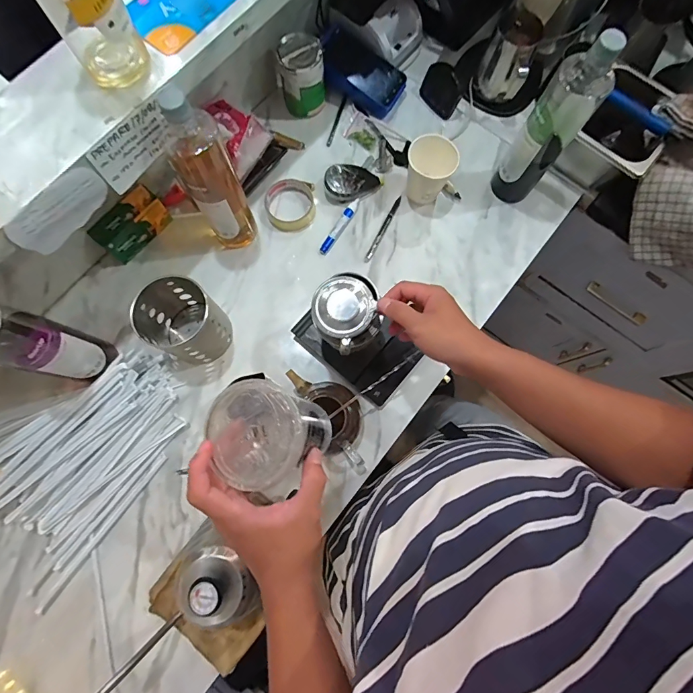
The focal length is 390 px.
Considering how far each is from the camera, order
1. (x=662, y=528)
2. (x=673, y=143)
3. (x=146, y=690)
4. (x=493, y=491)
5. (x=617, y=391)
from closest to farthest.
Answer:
1. (x=662, y=528)
2. (x=493, y=491)
3. (x=617, y=391)
4. (x=146, y=690)
5. (x=673, y=143)

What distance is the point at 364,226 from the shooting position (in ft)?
2.214

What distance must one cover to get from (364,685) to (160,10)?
689 millimetres

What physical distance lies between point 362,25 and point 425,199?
1.071 ft

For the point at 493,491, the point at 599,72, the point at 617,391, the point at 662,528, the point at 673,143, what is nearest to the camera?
the point at 662,528

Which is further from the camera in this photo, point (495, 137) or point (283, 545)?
point (495, 137)

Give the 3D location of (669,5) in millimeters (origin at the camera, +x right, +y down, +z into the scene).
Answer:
(510, -539, 619)

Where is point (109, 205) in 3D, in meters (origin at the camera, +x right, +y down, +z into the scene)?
(-0.365, -0.218, 0.605)

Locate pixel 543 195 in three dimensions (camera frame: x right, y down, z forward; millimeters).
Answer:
(349, -268, 693)

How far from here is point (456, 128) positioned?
727 millimetres

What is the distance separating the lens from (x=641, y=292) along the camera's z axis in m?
0.775

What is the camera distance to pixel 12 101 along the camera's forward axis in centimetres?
43.1

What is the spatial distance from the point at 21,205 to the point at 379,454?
0.532 m

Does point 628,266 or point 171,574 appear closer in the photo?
point 171,574

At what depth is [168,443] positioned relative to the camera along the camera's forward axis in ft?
1.942

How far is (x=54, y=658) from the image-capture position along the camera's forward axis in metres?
0.534

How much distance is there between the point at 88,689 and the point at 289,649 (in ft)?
1.378

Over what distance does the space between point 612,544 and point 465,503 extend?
0.388ft

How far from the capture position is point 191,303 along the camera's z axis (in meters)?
0.631

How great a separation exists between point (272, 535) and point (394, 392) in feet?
1.092

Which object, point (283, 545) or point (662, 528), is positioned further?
point (283, 545)

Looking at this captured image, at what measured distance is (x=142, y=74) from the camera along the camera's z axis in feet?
1.444

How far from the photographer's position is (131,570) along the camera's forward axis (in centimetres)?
56.5
